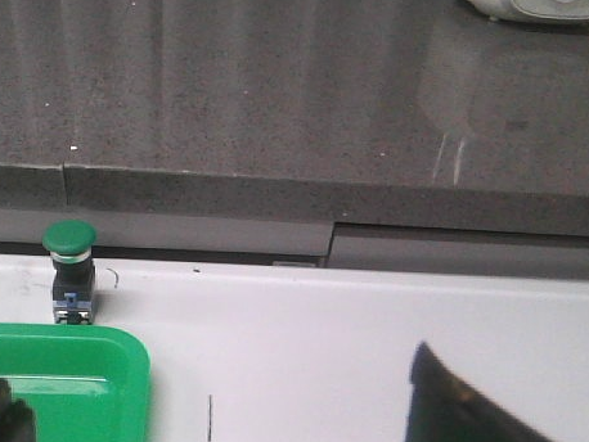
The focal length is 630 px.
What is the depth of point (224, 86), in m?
0.640
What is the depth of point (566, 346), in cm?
50.1
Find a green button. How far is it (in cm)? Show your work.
Position in the image: (71, 238)
Endpoints: (43, 237), (95, 237)
Apparent span = 95 - 43 = 52 px
Actual span ~ 3.7 cm
Depth = focal length * actual span / apparent span = 630 * 3.7 / 52 = 44.8 cm
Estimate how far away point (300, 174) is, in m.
0.507
